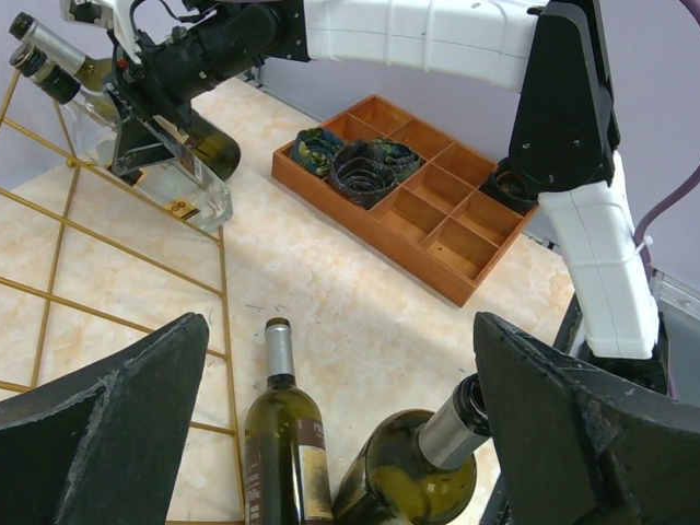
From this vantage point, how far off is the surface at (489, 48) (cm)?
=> Maybe 33.3 cm.
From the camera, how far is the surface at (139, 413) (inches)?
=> 3.9 in or so.
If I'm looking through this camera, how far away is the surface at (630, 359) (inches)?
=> Roughly 17.7 in.
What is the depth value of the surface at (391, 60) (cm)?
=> Maybe 37.6 cm.
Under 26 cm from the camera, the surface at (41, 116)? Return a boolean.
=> False
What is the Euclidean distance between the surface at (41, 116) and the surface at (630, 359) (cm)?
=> Somewhere around 76.4 cm.
